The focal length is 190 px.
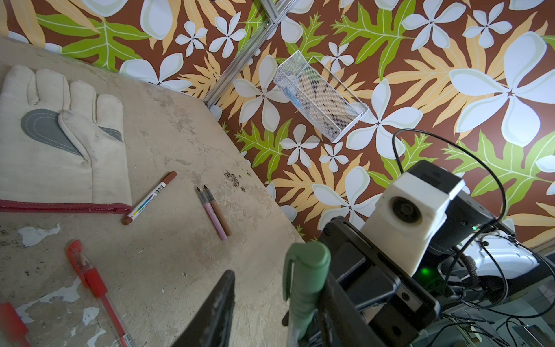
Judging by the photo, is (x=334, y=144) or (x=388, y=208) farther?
(x=334, y=144)

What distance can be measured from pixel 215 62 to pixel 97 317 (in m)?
0.70

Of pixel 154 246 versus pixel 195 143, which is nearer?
pixel 154 246

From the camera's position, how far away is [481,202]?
0.55 metres

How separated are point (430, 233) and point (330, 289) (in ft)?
0.30

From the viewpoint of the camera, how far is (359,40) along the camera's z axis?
61.4cm

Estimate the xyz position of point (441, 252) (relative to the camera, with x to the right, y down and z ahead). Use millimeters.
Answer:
(174, 80, 204)

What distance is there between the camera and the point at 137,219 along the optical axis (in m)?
0.29

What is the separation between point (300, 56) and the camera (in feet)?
2.03

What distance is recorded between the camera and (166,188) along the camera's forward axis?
14.31 inches

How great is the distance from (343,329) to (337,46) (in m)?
0.74

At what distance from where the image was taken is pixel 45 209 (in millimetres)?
217

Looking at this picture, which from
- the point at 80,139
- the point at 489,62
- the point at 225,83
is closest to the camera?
the point at 80,139

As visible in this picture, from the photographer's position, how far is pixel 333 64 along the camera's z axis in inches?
25.48

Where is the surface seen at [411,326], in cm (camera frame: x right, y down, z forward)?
(10.3, 11.1, 14.9)

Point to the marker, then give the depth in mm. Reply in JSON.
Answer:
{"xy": [150, 198], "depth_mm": 316}

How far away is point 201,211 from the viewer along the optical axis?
399 mm

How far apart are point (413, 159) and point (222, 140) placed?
2.009 ft
